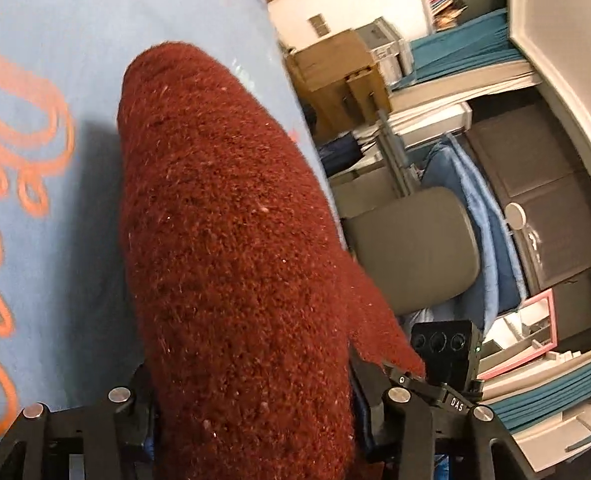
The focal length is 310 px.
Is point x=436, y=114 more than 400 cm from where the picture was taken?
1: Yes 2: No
2
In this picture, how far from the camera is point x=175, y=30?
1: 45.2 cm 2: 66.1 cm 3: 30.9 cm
3
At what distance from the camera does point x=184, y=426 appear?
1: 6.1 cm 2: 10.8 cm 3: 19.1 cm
1
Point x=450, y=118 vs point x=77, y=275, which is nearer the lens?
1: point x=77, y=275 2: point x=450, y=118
1
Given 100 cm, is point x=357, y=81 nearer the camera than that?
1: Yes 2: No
2
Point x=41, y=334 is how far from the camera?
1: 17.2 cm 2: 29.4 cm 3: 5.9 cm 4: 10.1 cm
4
